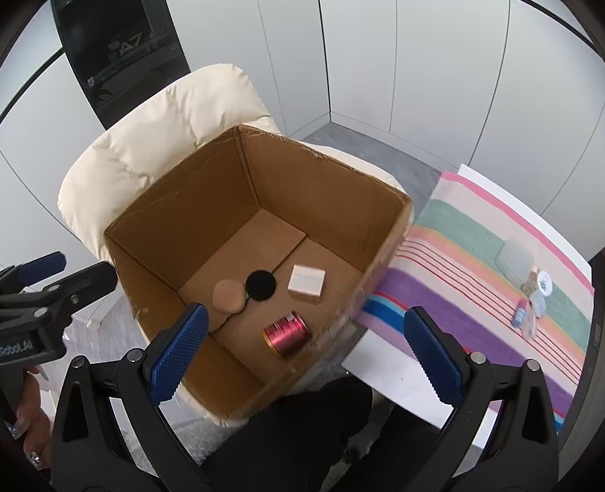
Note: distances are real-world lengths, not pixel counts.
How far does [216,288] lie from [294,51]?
1.125m

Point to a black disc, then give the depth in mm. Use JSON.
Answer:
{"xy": [260, 285], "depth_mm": 404}

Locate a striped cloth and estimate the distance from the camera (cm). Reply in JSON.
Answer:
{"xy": [474, 265], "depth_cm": 34.4}

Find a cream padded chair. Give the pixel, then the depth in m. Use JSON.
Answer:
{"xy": [151, 140], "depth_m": 0.376}

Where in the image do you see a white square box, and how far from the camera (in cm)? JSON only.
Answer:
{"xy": [307, 283], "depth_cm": 36.1}

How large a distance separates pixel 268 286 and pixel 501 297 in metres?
0.433

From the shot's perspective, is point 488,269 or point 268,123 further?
point 268,123

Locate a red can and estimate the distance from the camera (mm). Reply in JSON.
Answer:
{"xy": [287, 333], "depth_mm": 322}

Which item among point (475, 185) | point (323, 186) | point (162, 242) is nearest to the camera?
point (323, 186)

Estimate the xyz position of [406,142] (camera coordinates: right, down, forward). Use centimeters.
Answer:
(56.5, -55.6, 109.1)

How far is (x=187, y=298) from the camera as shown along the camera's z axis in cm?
41.8

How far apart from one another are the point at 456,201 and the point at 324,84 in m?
1.137

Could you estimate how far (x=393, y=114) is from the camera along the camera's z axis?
1019mm

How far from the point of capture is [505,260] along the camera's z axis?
1.030 ft

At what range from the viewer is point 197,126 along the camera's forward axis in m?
0.429

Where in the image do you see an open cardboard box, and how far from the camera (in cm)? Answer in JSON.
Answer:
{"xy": [181, 227], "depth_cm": 36.5}

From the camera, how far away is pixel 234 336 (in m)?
0.372

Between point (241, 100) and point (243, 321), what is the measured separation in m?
0.450

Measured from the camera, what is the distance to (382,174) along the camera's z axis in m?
0.380

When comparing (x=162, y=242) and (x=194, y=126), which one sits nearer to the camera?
(x=162, y=242)

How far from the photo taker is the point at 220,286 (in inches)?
15.88

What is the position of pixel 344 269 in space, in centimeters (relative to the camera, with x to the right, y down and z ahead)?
(7.6, 4.2, 42.4)

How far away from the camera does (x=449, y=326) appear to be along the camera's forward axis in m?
0.303
